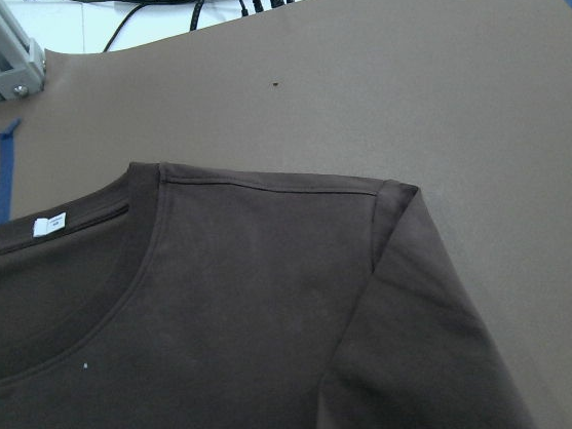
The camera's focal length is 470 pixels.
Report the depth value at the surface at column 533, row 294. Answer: Its depth is about 0.229 m.
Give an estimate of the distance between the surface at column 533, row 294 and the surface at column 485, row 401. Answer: Straight line: 0.060 m.
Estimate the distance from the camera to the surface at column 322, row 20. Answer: Somewhere near 0.353 m.
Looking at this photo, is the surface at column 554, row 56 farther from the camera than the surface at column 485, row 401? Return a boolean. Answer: True
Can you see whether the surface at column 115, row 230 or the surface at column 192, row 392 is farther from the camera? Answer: The surface at column 115, row 230 is deeper.
